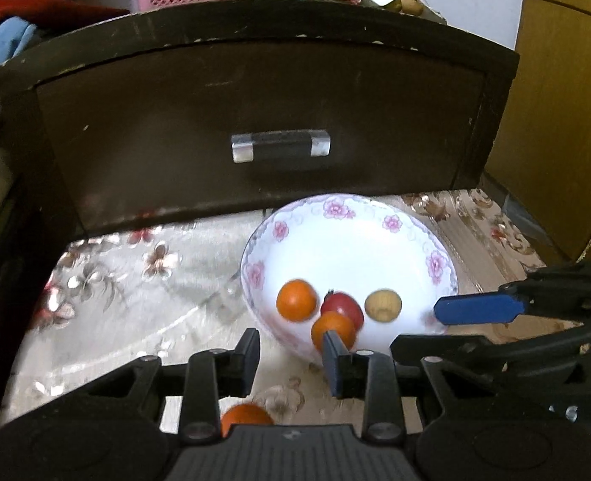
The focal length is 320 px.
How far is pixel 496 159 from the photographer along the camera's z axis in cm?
80.0

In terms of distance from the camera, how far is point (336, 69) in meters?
0.249

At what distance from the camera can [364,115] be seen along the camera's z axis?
11.31 inches

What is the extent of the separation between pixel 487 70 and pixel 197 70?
29.5 centimetres

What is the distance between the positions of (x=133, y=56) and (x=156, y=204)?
153 millimetres

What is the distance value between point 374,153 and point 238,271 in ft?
0.604

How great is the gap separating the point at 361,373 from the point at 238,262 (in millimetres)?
206

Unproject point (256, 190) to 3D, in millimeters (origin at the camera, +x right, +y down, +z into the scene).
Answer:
(-40, -52, 321)

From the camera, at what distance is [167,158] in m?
0.273

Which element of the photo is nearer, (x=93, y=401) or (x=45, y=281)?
(x=93, y=401)

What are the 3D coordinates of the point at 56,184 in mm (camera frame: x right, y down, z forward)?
(-244, -62, 251)

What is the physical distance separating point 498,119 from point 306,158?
0.247 metres

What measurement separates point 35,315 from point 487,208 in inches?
21.39

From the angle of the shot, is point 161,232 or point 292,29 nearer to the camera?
point 292,29

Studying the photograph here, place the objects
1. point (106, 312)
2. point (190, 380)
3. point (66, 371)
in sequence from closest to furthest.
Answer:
point (190, 380)
point (66, 371)
point (106, 312)

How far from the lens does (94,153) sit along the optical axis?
247 mm

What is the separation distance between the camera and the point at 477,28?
581 mm

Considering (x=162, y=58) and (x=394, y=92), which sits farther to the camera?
(x=394, y=92)

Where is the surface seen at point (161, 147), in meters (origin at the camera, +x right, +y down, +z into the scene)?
(-0.123, -0.088, 0.264)

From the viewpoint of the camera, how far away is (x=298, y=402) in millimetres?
204

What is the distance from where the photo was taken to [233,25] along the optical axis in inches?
8.01

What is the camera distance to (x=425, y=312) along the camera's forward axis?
241mm

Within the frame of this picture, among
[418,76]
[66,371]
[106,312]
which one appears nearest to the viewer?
[66,371]
